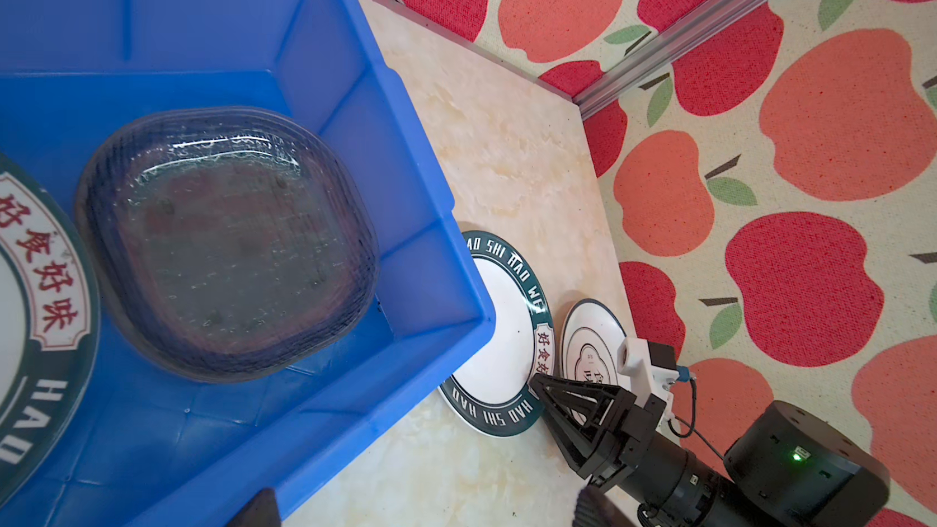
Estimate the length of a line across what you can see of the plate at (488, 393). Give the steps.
Actual size ≈ 17.9 cm
Edges: (488, 434), (516, 250)
Size in pixels = √((516 - 488)² + (434 - 250)²) = 186 px
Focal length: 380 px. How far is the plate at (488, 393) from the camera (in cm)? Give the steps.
Distance = focal length · actual size / size in pixels = 380 · 17.9 / 186 = 36.6 cm
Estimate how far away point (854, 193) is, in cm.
44.3
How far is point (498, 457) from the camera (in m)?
0.342
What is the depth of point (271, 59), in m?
0.270
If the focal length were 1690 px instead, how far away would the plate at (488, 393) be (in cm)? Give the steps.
Distance = focal length · actual size / size in pixels = 1690 · 17.9 / 186 = 162.6 cm
